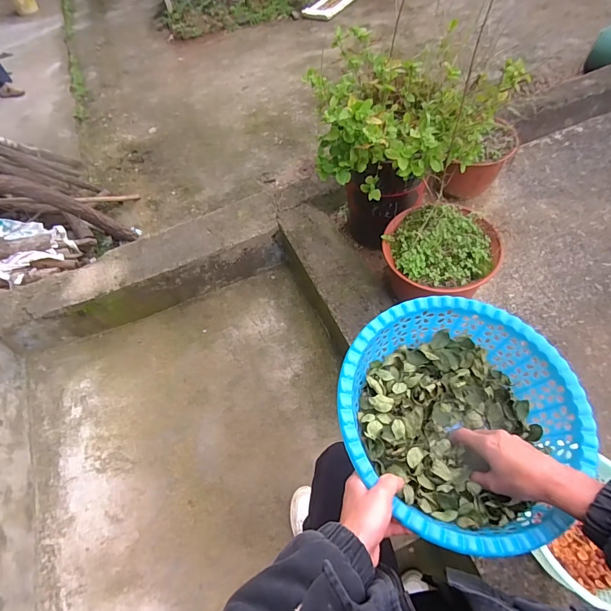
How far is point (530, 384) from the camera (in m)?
0.514
